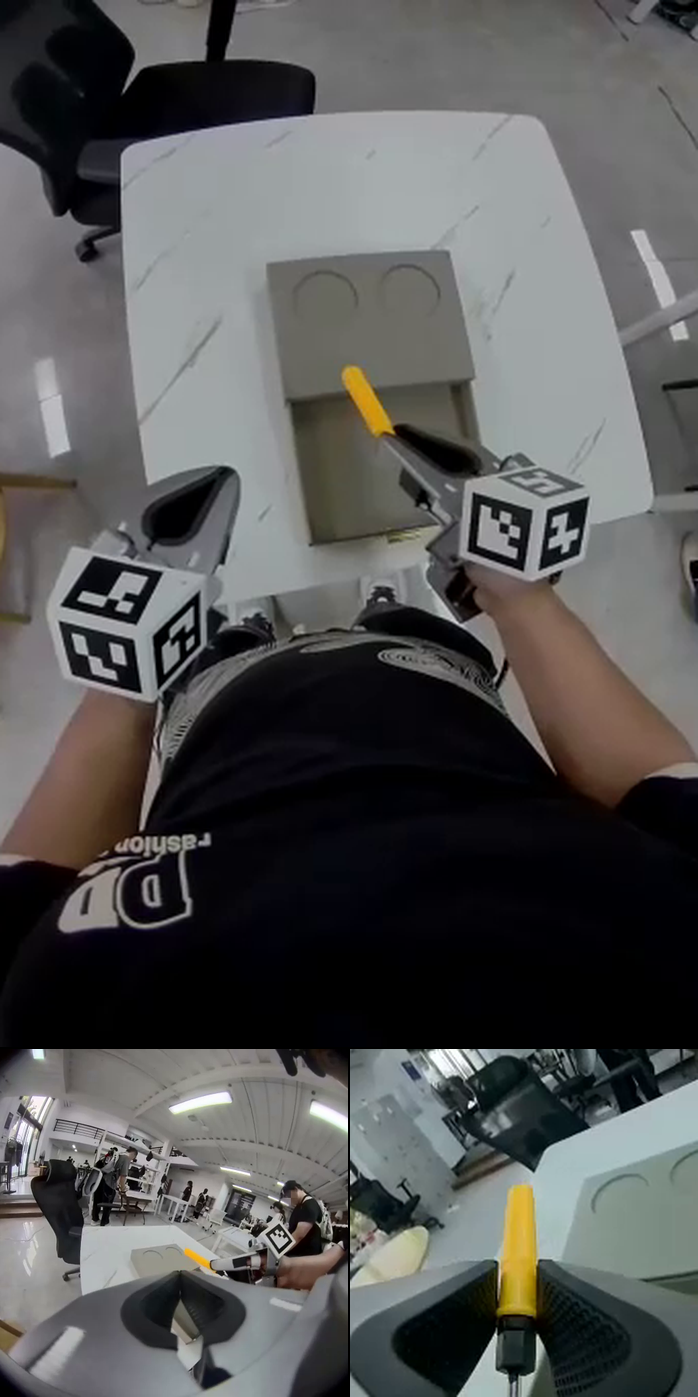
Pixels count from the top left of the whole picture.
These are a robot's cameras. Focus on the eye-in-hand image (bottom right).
[request] which is deeper the screwdriver at (517, 1253) or the point at (628, 1263)
[reply] point at (628, 1263)
[request] Estimate how far from the lens the box at (697, 1209) is. [inches] Number only.
[reply] 8.6
[request] At what distance from the camera does the point at (362, 1182) appear? [inches] Number only.
[reply] 113.3
[request] depth from camera for the point at (451, 1176)
[inches] Number only.
[reply] 152.7
[request] How far off is the point at (470, 1054) from the screwdriver at (517, 1253)? [inches] Number only.
[reply] 220.4
[request] Compute the norm of the vector from the box at (697, 1209) to the point at (674, 1064). [inches] Number only.
[reply] 99.4
